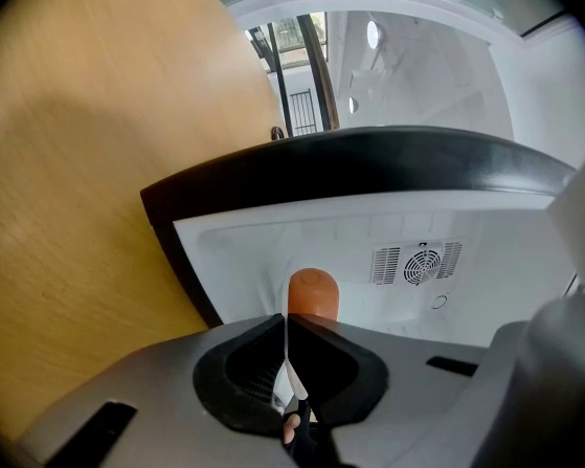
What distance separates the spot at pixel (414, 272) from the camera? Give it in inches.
10.7 inches
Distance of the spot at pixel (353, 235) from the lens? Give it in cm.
26.8 centimeters
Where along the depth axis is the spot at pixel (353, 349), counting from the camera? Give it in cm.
6.1 centimeters
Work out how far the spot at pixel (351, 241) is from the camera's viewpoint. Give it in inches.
10.8 inches
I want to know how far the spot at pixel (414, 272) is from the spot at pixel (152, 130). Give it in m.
0.435 meters
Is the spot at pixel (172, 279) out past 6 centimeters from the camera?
Yes
